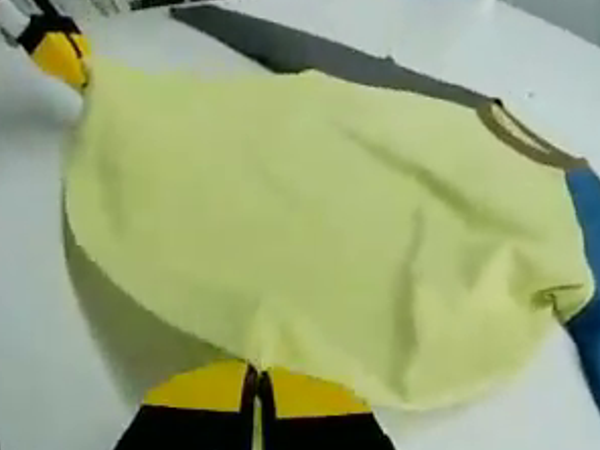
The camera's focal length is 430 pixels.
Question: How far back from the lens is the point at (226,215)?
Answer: 0.261 metres

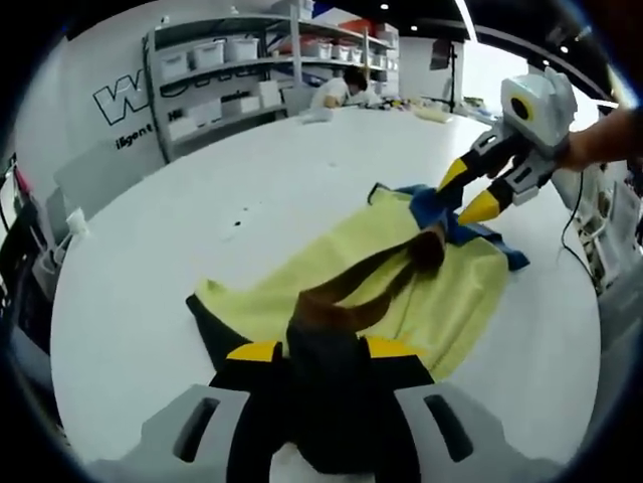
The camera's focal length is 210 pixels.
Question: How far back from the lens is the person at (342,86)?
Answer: 1.266 metres

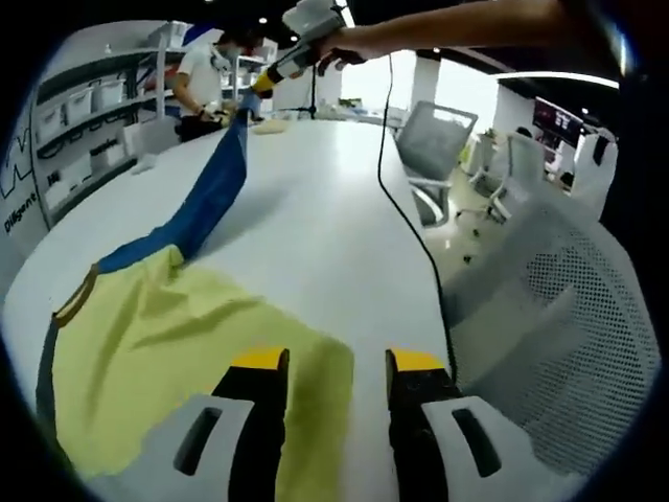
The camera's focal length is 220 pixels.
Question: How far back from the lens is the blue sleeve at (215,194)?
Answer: 0.268 metres

